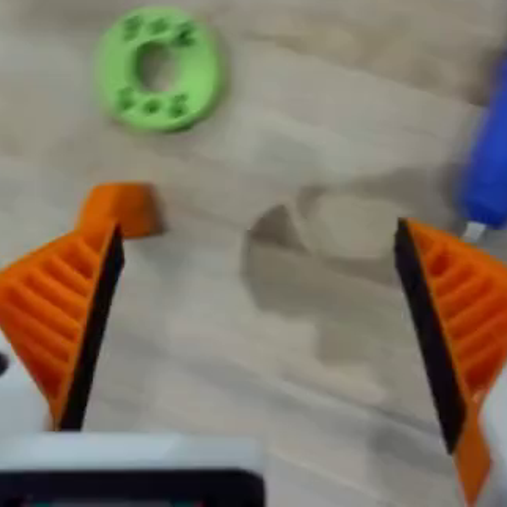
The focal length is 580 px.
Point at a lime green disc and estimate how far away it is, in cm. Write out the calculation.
Position in the image: (167, 111)
Opposite edges: (96, 70), (222, 70)
Size in pixels = 222 − 96 = 126 px
Actual size ≈ 9.0 cm
Depth = focal length × actual size ÷ size in pixels = 580 × 9.0 ÷ 126 = 41.4 cm
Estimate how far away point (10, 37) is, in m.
0.438
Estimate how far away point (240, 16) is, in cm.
41.5
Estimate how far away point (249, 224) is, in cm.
41.7
